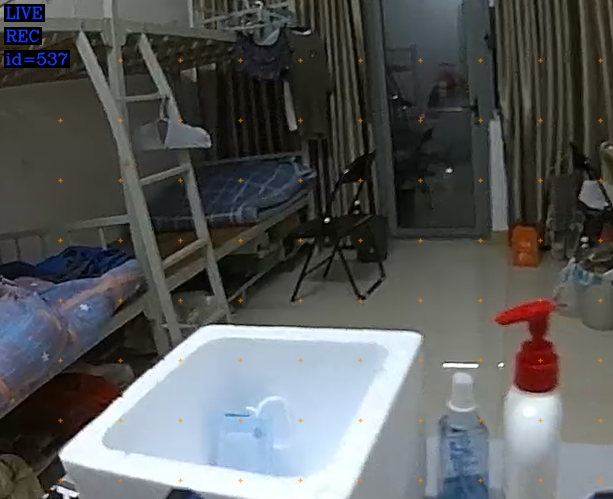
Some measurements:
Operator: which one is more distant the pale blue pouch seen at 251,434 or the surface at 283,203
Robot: the surface at 283,203
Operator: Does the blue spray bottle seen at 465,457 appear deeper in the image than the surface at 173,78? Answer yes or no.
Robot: no
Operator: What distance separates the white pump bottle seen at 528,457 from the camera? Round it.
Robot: 0.3 m
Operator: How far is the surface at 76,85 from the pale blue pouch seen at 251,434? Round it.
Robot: 3.1 m
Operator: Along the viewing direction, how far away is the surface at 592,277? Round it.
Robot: 2.2 m
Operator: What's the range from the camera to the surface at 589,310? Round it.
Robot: 2.3 m
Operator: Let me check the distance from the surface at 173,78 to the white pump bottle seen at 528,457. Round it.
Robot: 4.0 m
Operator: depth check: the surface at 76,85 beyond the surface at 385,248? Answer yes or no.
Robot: no
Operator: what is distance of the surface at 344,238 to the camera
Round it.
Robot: 3.4 m
